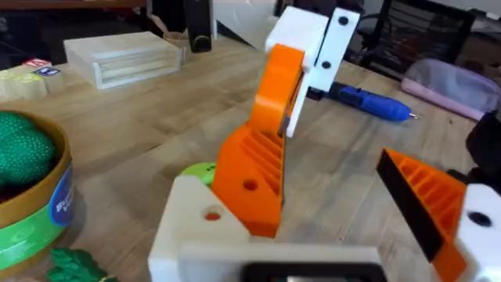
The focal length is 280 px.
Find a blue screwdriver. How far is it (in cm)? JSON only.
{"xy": [381, 106], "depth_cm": 64.4}
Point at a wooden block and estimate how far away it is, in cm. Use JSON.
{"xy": [115, 59], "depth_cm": 55.7}
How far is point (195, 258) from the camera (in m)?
0.085
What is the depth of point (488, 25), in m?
1.761
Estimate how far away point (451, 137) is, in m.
0.659
